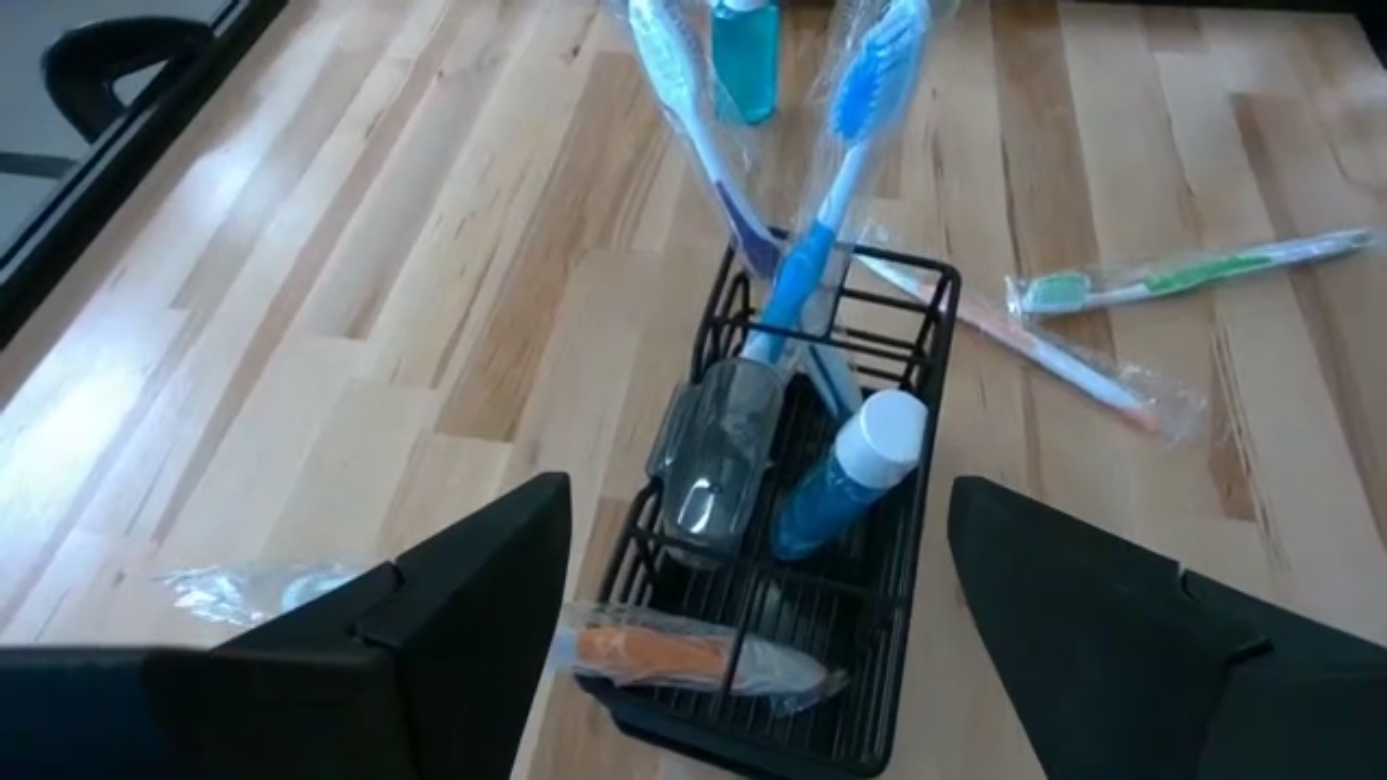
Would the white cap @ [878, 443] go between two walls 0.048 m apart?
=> yes
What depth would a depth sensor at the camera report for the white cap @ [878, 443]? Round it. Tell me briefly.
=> 0.19 m or so.
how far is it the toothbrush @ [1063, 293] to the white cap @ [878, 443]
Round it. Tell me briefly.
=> approx 0.19 m
